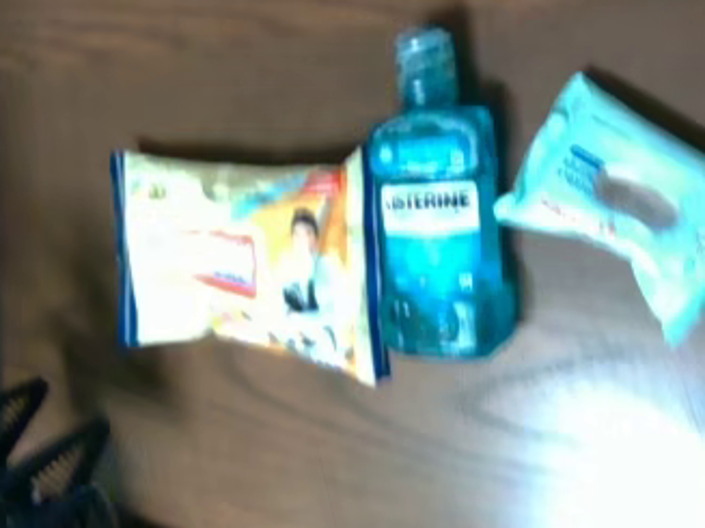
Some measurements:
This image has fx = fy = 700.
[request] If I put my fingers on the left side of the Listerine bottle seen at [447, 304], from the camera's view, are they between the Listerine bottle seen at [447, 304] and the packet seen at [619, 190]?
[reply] no
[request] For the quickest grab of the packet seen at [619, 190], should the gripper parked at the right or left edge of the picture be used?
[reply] right
